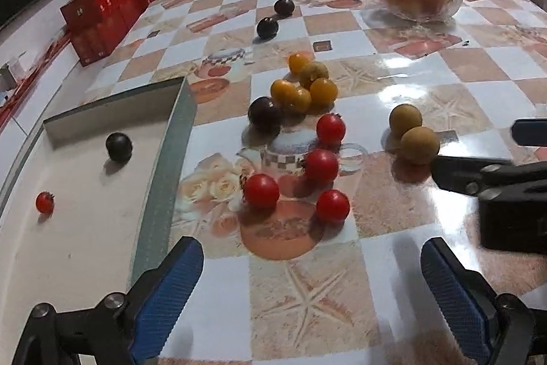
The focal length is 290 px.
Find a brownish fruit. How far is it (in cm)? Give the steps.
Location: (420, 145)
Edge pixels: (416, 164), (423, 126)
Size in the image = √((423 - 416)² + (164 - 126)²) = 39 px
Real size ≈ 2.5 cm
Depth = focal length × real size / size in the image = 290 × 2.5 / 39 = 18.6 cm
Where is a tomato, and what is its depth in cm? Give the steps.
Location: (333, 207)
Edge pixels: (333, 189), (333, 223)
Size in the image = 223 - 189 = 34 px
Real size ≈ 1.9 cm
Depth = focal length × real size / size in the image = 290 × 1.9 / 34 = 16.2 cm
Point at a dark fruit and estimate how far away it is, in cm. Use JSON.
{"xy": [118, 145], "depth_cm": 20.8}
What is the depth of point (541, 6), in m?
0.56
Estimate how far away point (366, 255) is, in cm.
15.8
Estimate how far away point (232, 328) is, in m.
0.14
